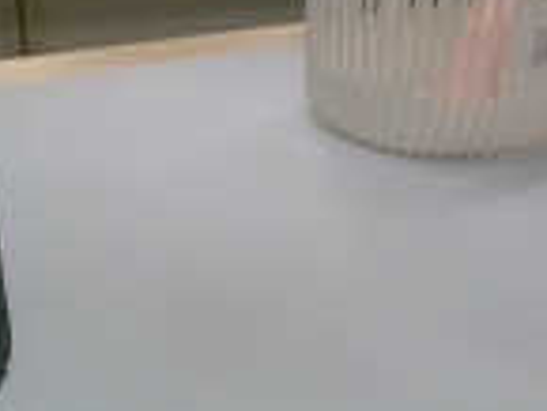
**How far does the point at x=216, y=107 lie from the point of view of this shot, in centimeters?**
41.1

**What's the depth to the point at x=345, y=360, in centimeters?**
24.9

**How far is the point at x=345, y=360 from the point at x=537, y=371, in centimeters?**
5.8

**Camera-to-point at x=216, y=224 range, in centimeters?**
31.6

**what is distance of the point at x=296, y=84 to the camera
Measure in centimeters.**
44.0

